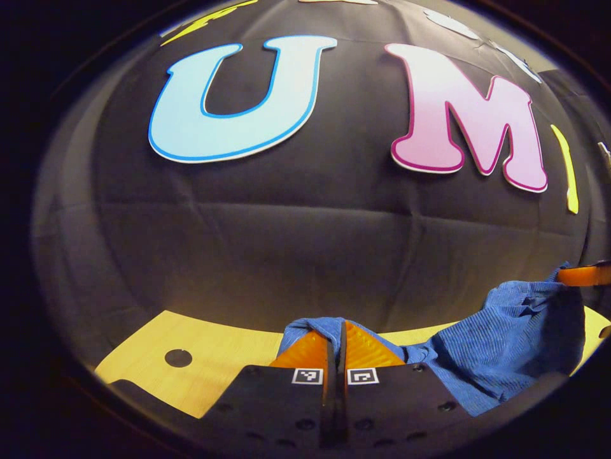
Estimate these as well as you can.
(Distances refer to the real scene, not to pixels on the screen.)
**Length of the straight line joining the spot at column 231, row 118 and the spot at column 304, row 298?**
Approx. 0.327 m

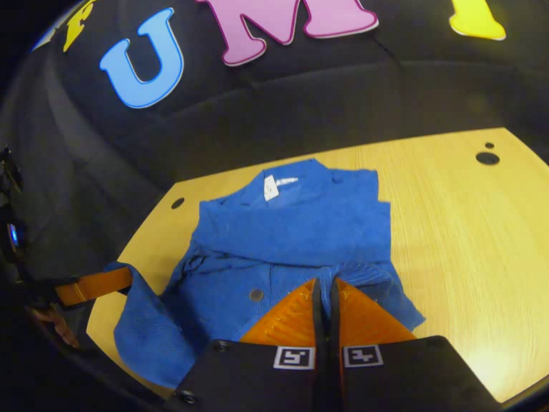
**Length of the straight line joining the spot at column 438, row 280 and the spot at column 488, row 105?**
Approx. 0.520 m

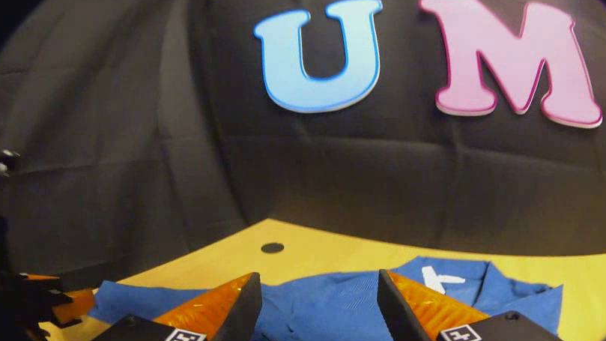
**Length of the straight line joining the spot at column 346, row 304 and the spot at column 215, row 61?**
Approx. 0.760 m

